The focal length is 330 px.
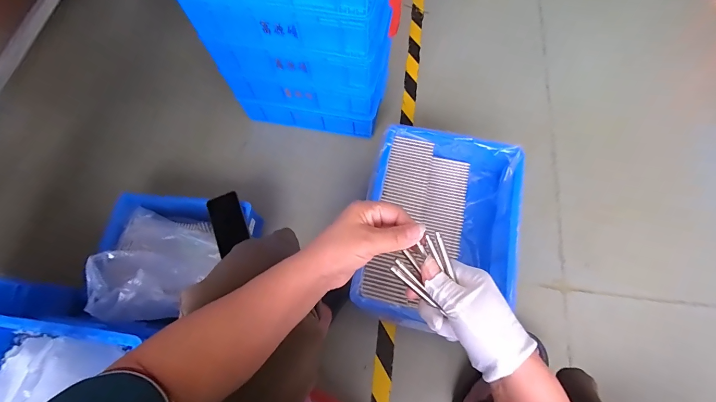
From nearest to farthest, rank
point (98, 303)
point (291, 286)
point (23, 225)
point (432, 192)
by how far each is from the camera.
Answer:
point (291, 286) → point (98, 303) → point (432, 192) → point (23, 225)

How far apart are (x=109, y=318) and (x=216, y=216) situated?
10.95 inches

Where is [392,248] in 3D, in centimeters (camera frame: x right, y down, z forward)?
(3.3, 4.6, 31.8)

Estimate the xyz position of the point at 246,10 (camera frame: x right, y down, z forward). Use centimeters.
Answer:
(-22.5, -38.7, 66.2)

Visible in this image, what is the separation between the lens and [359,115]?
2.895ft

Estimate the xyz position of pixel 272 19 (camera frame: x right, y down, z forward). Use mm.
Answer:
(-173, -371, 665)

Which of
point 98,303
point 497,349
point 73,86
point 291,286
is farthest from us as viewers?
point 73,86

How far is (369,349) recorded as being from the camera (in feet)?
2.530

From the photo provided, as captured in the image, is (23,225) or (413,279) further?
(23,225)

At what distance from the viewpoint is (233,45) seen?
2.455 feet

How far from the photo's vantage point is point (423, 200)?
0.740m

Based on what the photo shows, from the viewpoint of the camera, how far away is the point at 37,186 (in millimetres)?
985

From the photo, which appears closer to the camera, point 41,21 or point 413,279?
point 413,279

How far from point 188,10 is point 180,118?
860 millimetres

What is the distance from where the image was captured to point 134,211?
0.782m

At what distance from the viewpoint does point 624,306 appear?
2.428ft

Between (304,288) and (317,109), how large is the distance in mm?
691

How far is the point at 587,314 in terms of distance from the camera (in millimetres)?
752

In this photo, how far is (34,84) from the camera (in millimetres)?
981

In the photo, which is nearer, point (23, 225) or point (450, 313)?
point (450, 313)

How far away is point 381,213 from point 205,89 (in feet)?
4.784

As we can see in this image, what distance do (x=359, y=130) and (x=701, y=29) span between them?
45.95 inches

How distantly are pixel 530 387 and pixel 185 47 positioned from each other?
1.629 metres
